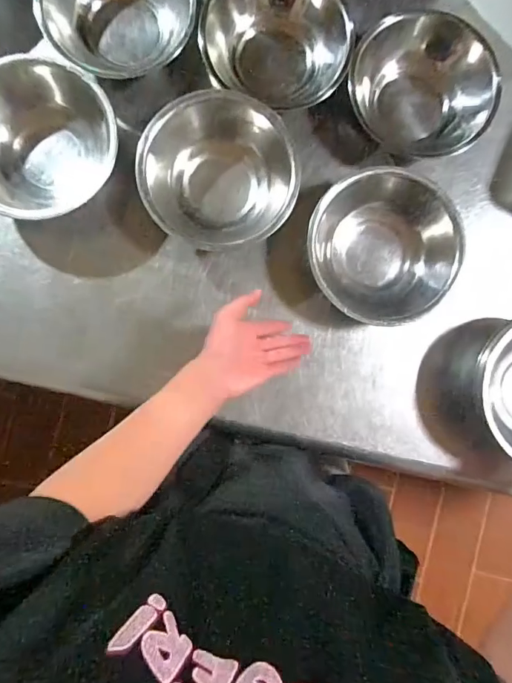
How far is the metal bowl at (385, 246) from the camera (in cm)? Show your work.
Edge pixels: (306, 246), (465, 246)
Actual span ≈ 20.2 cm
Apparent span = 465 - 306 = 159 px
Focal length ≈ 450 px
Distance from the camera = focal length · actual span / apparent span = 450 · 20.2 / 159 = 57.2 cm
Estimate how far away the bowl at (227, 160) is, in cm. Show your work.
Edge pixels: (134, 169), (299, 170)
Actual span ≈ 20.6 cm
Apparent span = √((299 - 134)² + (170 - 169)²) = 165 px
Distance from the camera = focal length · actual span / apparent span = 450 · 20.6 / 165 = 56.2 cm
